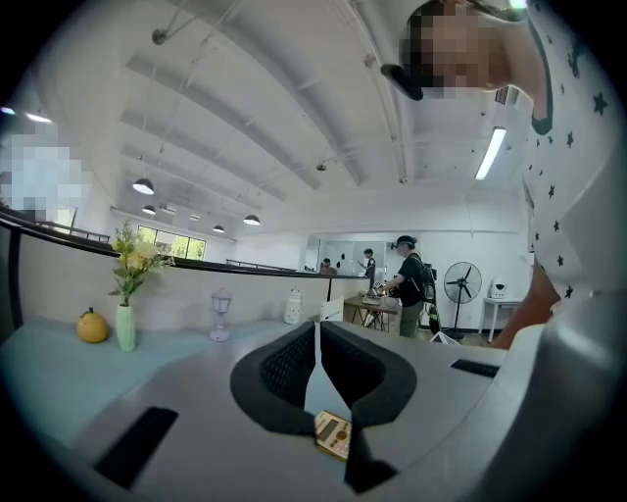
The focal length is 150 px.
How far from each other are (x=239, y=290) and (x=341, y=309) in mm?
767

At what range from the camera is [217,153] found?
2.403m

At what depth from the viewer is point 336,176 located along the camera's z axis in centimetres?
303.8

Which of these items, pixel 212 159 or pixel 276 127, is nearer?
pixel 276 127

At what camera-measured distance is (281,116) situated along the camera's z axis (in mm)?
1778

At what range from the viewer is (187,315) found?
15.98 inches

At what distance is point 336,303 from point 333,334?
0.987m

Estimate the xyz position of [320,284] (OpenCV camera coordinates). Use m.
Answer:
(0.071, 0.267, 1.096)

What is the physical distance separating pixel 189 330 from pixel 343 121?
278.2cm

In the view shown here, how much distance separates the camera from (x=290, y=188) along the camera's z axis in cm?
354.3

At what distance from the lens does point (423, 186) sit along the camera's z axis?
8.917 ft

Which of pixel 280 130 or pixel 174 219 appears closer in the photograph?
pixel 280 130

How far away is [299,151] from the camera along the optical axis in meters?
2.462

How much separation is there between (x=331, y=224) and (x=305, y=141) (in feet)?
6.212

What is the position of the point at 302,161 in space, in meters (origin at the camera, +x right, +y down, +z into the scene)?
(-0.182, -1.765, 2.697)

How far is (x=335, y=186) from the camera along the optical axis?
3.366 meters

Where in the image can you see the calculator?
[333, 433]

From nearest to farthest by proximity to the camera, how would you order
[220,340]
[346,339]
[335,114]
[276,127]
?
[346,339] → [220,340] → [335,114] → [276,127]
